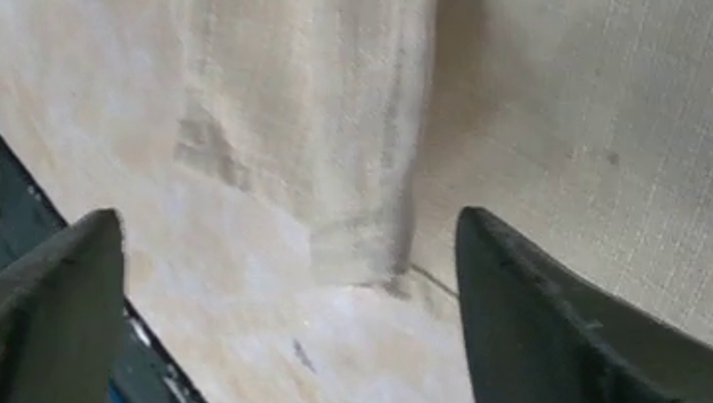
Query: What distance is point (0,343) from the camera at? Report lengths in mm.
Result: Point (0,343) sits about 89 mm away.
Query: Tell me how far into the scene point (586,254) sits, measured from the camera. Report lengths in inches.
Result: Point (586,254) sits about 7.3 in away.
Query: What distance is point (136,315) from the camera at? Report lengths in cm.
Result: Approximately 37.4 cm.
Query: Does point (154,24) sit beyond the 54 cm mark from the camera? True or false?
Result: False
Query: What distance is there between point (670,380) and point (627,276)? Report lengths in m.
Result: About 0.101 m, straight-line.
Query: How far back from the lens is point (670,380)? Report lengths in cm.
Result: I'd say 8.2 cm.
